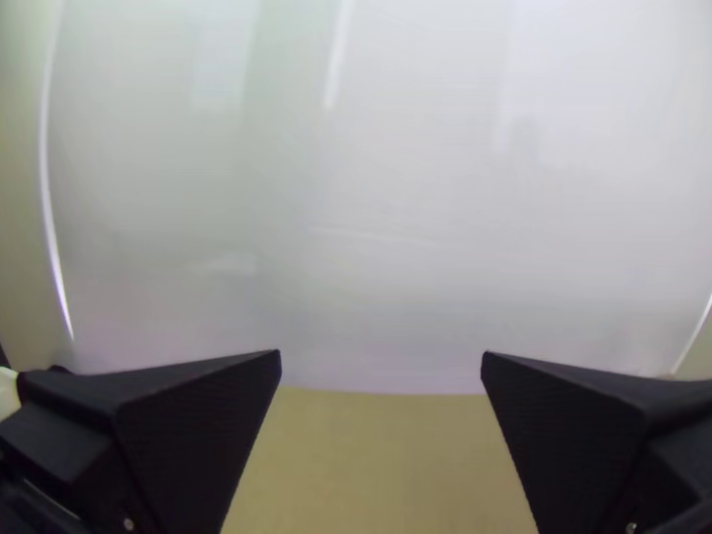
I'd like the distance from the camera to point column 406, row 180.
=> Close to 20.8 inches.
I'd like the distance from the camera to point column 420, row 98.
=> Close to 18.8 inches.
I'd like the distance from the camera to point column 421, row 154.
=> Close to 20.2 inches.
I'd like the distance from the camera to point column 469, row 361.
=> Close to 26.3 inches.
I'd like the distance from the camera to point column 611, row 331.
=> Close to 26.3 inches.
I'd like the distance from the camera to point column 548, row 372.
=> Close to 2.7 inches.
